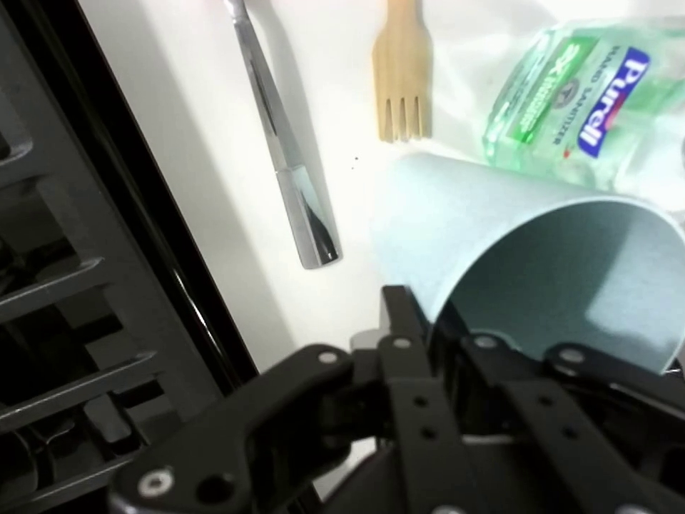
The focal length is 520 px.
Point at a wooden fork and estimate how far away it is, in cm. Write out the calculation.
Position in the image: (401, 54)
Endpoints: (374, 71), (429, 71)
Apparent span = 429 - 374 = 55 px
Physical span ≈ 2.7 cm
Depth = focal length × physical span / apparent span = 520 × 2.7 / 55 = 25.5 cm
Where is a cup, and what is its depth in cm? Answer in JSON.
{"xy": [556, 261], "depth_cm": 21.1}
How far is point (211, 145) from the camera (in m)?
0.24
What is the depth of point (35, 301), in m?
0.22
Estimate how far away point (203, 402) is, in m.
0.26
